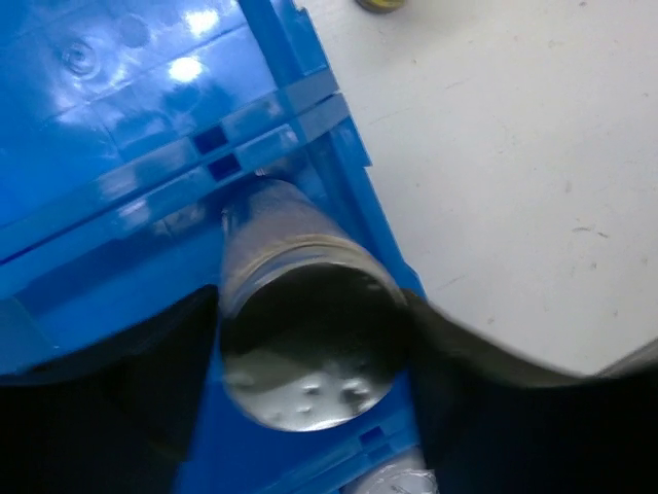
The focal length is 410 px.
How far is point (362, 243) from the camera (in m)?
0.247
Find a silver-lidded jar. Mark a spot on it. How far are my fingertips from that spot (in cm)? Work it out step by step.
Where the fingertips would meet: pixel (306, 296), depth ≈ 14.9 cm
Silver-lidded jar: pixel (309, 304), depth ≈ 11.0 cm
Forward = object depth - fingertip depth = 11.0 - 14.9 = -3.9 cm
Right of the fingertips ≈ 0.2 cm
Down from the fingertips ≈ -0.2 cm
Straight-line distance = √(forward² + right² + down²) = √((-3.9)² + 0.2² + (-0.2)²) = 3.9 cm
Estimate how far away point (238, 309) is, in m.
0.108
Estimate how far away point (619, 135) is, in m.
0.305
